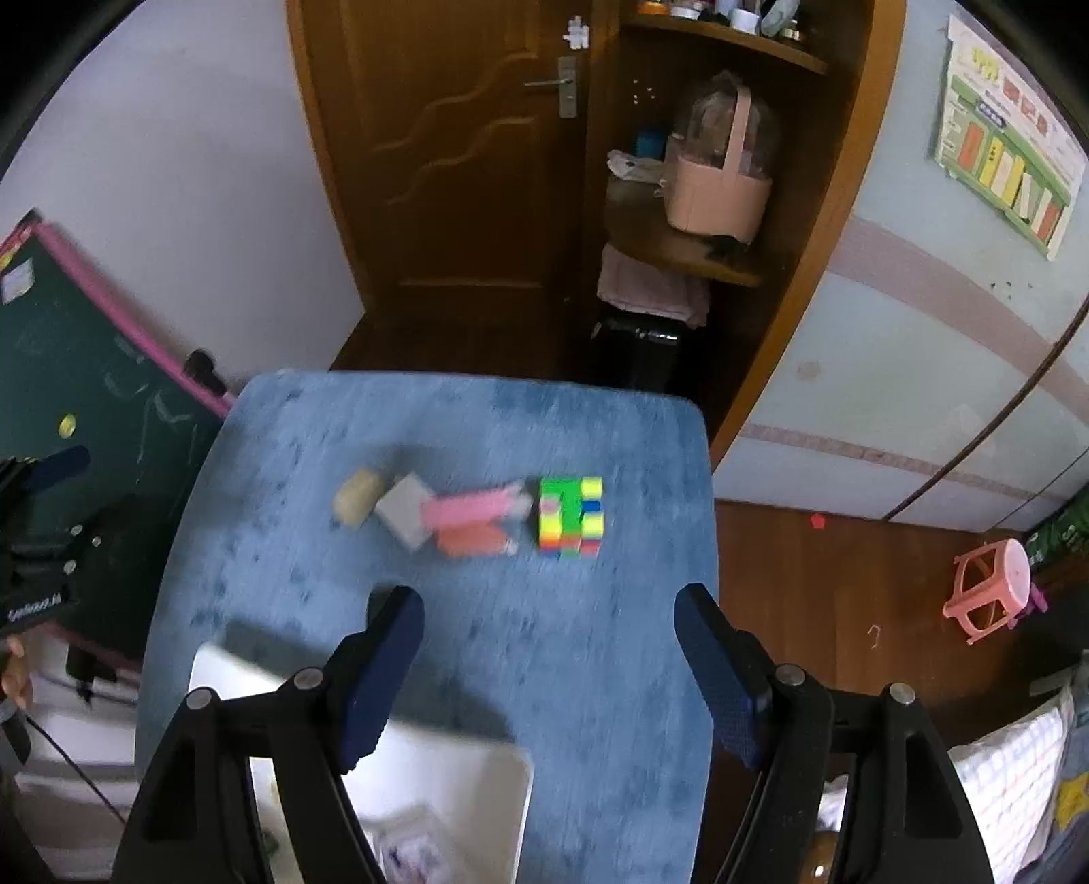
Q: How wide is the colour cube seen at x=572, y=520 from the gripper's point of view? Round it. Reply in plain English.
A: The true width of the colour cube seen at x=572, y=520 is 6 cm.
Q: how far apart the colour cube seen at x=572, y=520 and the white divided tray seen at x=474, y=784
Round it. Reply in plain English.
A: Straight-line distance, the colour cube seen at x=572, y=520 to the white divided tray seen at x=474, y=784: 25 cm.
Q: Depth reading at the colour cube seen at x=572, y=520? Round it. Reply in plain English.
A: The distance between the lens and the colour cube seen at x=572, y=520 is 36 cm.
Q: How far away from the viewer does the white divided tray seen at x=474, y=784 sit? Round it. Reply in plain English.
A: In camera coordinates, the white divided tray seen at x=474, y=784 has a depth of 29 cm.
